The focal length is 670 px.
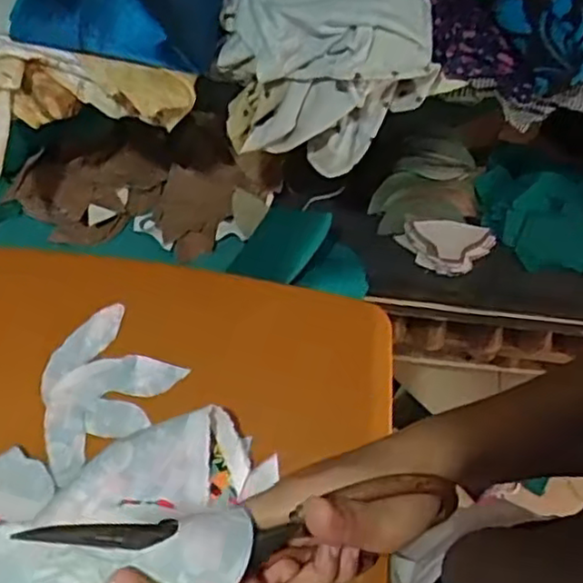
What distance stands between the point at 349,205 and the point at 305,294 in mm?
222

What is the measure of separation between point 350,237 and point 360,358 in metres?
0.201

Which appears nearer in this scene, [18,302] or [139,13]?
[139,13]

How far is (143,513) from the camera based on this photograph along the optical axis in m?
0.537

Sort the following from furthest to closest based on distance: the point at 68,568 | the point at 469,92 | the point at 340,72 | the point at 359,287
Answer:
1. the point at 359,287
2. the point at 469,92
3. the point at 340,72
4. the point at 68,568

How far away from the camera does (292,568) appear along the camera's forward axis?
1.059 feet

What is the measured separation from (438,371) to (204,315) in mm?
783

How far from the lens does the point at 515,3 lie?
58.5 cm

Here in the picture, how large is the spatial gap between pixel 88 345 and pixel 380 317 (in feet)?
0.928

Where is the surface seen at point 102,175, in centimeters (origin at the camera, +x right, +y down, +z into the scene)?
(-23.7, -14.5, 83.0)

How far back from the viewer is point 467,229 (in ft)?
2.601

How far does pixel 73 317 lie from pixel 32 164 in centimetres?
28.3

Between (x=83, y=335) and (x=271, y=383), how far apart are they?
0.183 m

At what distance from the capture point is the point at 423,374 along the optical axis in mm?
1318

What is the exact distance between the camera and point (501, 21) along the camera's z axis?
0.590 m

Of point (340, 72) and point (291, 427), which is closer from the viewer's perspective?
point (340, 72)

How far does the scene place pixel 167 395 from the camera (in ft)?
2.010

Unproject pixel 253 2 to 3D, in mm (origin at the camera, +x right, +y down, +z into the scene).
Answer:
(-32, -248, 568)

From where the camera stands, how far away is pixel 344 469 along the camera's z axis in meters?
0.309

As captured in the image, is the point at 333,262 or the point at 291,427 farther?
the point at 333,262

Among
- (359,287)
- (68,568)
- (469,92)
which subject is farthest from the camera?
(359,287)

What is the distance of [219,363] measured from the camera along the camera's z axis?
62.8 centimetres

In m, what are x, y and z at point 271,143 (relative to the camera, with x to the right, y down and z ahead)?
(-0.019, -0.140, 0.629)
